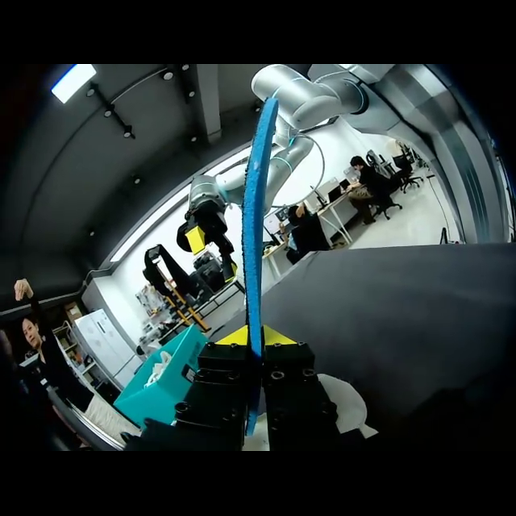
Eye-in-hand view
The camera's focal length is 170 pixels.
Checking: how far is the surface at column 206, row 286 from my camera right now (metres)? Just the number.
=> 2.62
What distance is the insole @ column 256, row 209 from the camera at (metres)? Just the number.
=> 0.07
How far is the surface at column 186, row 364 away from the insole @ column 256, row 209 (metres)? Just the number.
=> 0.48
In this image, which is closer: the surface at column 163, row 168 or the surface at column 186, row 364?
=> surface at column 186, row 364
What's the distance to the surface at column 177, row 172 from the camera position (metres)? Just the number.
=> 2.53
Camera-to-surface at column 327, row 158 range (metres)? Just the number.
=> 3.25
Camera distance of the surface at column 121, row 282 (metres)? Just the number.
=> 2.84
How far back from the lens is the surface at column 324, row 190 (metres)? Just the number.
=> 3.12
